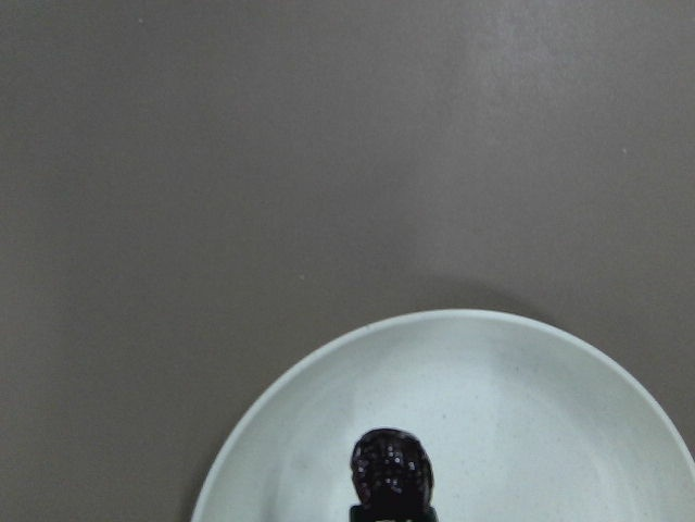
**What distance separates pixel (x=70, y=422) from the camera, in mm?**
205 mm or so.

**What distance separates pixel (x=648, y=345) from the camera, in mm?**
222 mm or so.

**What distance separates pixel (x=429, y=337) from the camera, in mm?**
196 mm or so.

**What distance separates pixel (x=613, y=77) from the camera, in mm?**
231 mm or so.

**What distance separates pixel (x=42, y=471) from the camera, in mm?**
203 mm or so.

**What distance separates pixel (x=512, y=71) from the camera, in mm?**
228 mm or so.

